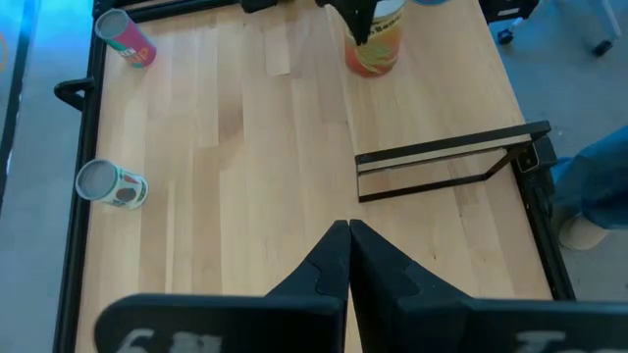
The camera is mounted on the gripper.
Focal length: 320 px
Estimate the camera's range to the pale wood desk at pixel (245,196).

That's 53.4 cm.

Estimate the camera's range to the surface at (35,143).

That's 170.5 cm.

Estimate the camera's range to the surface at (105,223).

That's 55.1 cm.

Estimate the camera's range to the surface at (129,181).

That's 51.3 cm.

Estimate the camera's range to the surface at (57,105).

That's 176.7 cm.

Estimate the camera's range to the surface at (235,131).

That's 57.3 cm.

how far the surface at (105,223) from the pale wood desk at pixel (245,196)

Around 25.6 cm, point to point.

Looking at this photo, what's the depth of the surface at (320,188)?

Maybe 52.2 cm.

